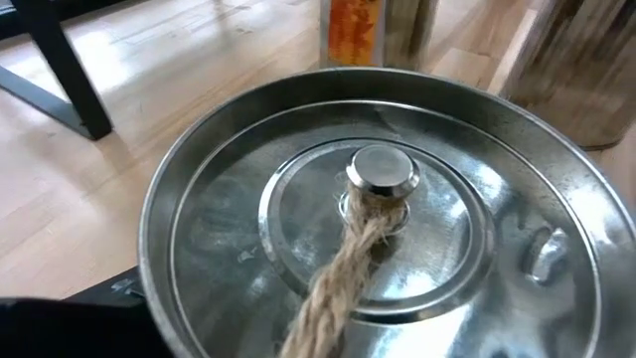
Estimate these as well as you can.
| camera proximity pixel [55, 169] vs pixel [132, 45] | pixel [55, 169] |
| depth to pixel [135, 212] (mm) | 163 |
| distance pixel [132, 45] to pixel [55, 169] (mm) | 165 |
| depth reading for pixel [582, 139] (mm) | 194 |
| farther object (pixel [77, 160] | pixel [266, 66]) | pixel [266, 66] |
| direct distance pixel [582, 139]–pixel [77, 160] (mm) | 304 |
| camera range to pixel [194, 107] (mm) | 227 |
